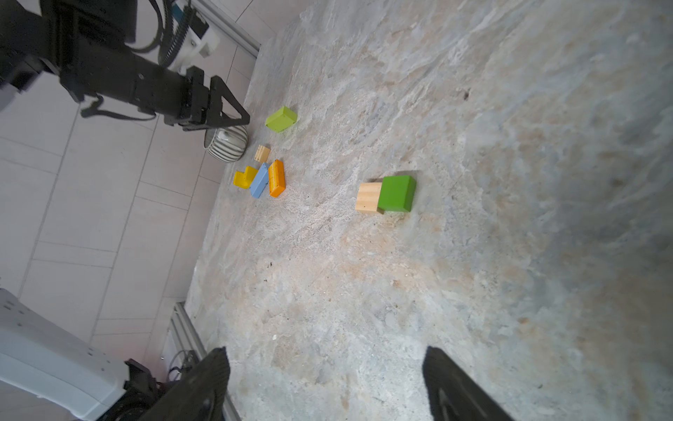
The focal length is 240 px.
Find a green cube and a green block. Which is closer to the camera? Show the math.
Green cube: pixel (398, 187), depth ≈ 22.9 cm
Green block: pixel (284, 117), depth ≈ 42.0 cm
Compare the depths: 22.9 < 42.0
Closer: green cube
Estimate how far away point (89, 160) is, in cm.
53.4
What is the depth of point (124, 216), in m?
0.587
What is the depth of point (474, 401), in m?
0.064
